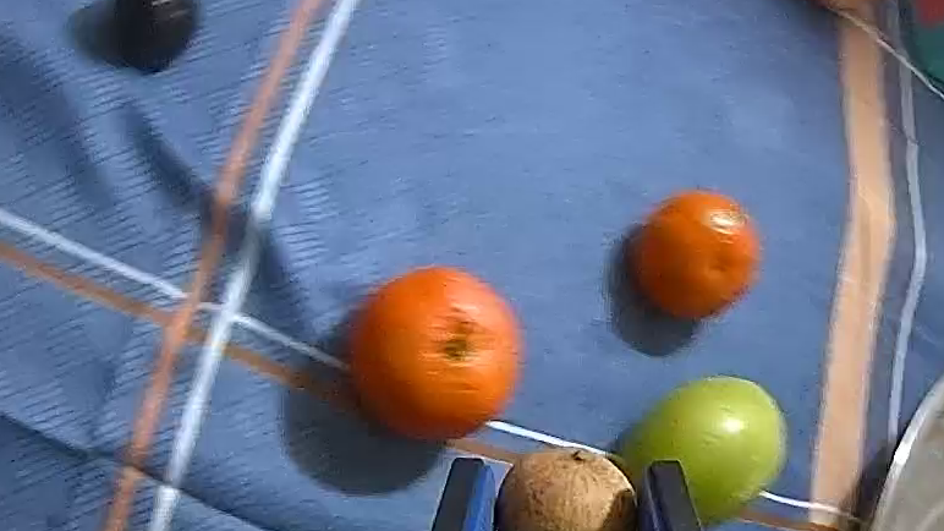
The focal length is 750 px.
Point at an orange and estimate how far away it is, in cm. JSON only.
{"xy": [697, 252], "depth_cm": 20.6}
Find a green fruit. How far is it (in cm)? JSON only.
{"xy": [724, 428], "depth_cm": 18.9}
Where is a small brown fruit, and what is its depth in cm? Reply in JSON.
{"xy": [567, 512], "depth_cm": 11.5}
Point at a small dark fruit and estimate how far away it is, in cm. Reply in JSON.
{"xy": [153, 15], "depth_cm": 15.7}
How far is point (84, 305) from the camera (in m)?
0.149
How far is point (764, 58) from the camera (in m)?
0.277
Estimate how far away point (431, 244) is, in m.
0.195
